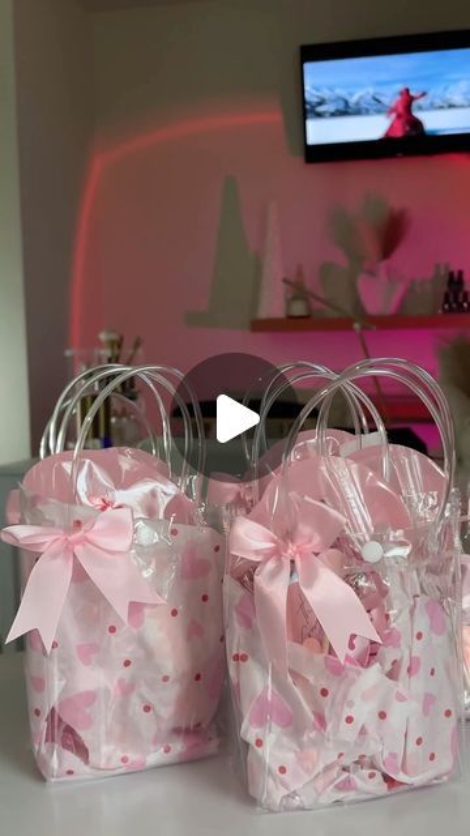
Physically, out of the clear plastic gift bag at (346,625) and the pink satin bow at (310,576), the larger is the clear plastic gift bag.
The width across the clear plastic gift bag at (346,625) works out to 160 mm.
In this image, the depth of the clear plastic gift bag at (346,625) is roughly 948 mm.
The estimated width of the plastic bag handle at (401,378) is 101 mm.
